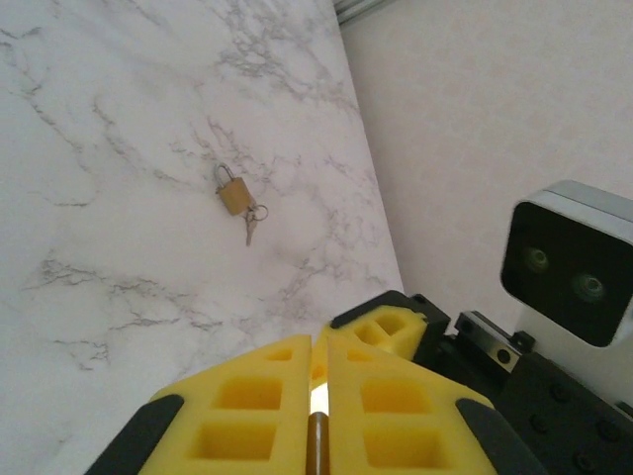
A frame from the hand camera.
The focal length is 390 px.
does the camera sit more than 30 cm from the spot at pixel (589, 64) Yep.
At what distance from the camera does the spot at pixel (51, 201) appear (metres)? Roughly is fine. About 0.20 m.
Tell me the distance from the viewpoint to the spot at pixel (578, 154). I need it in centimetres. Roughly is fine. About 59 cm.
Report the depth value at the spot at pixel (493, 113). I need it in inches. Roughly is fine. About 25 in.
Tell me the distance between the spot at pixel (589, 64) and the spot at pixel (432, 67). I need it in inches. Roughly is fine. About 9 in.
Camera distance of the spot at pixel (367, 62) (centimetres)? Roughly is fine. About 74 cm.
